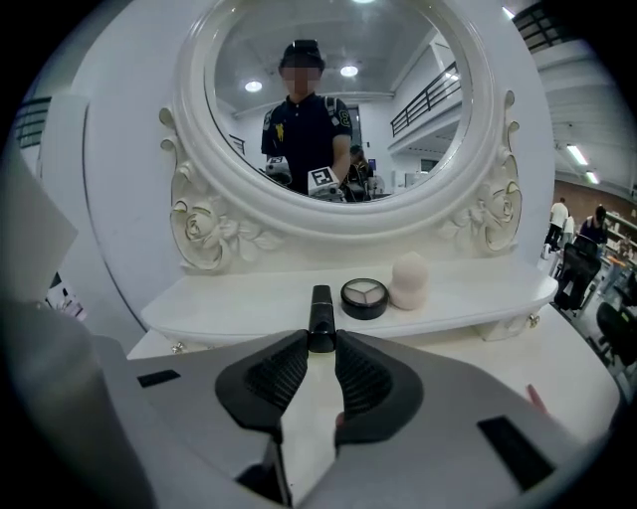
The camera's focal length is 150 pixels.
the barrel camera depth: not in the image
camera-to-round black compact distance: 15 cm
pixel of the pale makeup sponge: (x=409, y=281)
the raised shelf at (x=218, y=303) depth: 18 cm
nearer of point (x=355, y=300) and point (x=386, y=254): point (x=355, y=300)
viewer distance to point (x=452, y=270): 20 cm
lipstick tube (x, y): (x=320, y=317)
